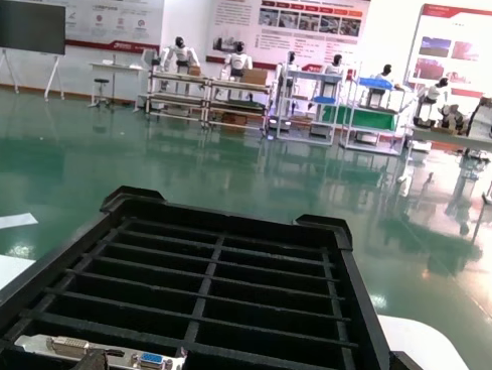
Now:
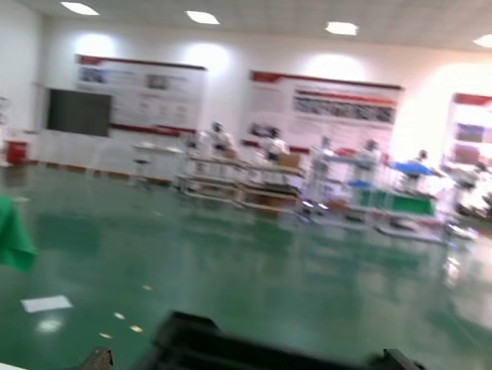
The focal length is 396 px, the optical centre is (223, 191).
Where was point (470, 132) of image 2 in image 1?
[435, 46]
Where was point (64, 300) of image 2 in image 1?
[31, 217]
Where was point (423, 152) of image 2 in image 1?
[387, 67]
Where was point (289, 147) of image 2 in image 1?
[255, 63]
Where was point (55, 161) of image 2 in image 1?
[7, 82]
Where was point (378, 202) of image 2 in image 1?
[342, 118]
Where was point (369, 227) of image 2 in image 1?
[333, 143]
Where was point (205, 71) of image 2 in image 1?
out of view
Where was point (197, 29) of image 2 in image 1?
out of view
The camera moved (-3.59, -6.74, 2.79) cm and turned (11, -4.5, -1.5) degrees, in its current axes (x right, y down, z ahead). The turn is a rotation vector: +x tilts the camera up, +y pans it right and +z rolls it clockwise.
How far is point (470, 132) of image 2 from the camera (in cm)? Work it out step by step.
Match in image 1: (435, 46)
Lens distortion: small
With the camera's turn undone = (435, 46) rotated by (-11, 4.5, 1.5) degrees = (468, 129)
Parallax in y = 129 - 132 = -3 px, too small to triangulate
Depth by eye ≈ 617.9 cm
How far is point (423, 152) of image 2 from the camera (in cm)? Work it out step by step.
Match in image 1: (387, 67)
Lens distortion: small
With the camera's turn undone = (387, 67) rotated by (-11, 4.5, 1.5) degrees = (420, 148)
Parallax in y = 148 - 152 = -4 px, too small to triangulate
Depth by eye ≈ 623.5 cm
